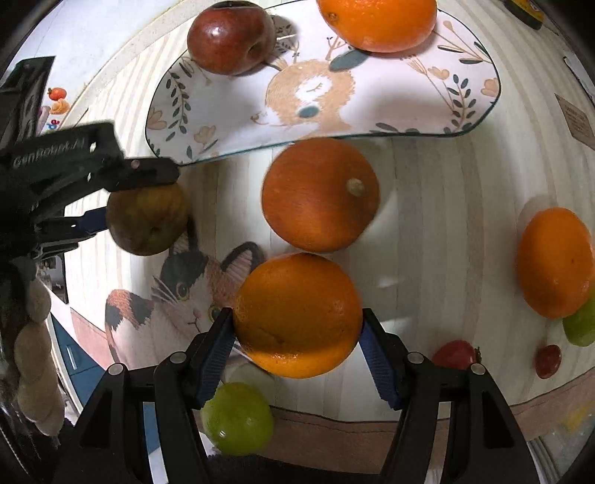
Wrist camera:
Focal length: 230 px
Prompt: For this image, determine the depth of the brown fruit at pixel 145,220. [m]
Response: 0.120 m.

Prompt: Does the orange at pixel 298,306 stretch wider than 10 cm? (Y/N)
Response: N.

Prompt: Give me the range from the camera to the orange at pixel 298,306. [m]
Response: 0.089 m.

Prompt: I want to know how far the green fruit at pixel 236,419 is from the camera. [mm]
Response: 117 mm.

